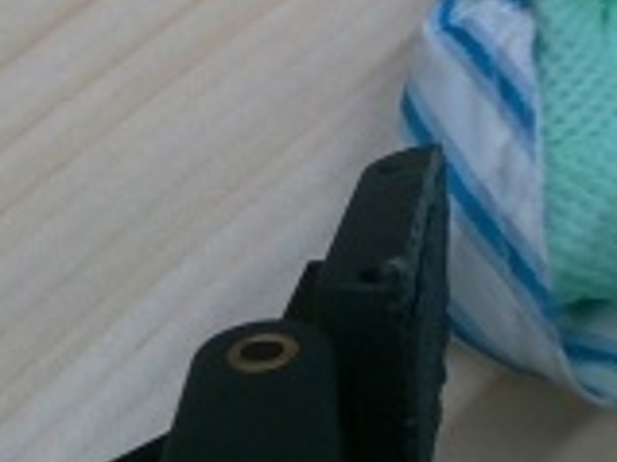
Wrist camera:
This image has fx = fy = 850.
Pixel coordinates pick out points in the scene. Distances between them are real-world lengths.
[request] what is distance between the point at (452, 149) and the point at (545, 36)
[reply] 0.021 m
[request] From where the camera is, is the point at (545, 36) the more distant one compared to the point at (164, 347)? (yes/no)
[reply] no
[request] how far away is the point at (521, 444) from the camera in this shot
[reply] 0.125 m
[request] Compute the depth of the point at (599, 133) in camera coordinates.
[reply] 0.104 m
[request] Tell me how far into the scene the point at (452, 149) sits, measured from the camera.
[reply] 0.110 m
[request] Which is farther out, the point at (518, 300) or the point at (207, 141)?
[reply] the point at (207, 141)
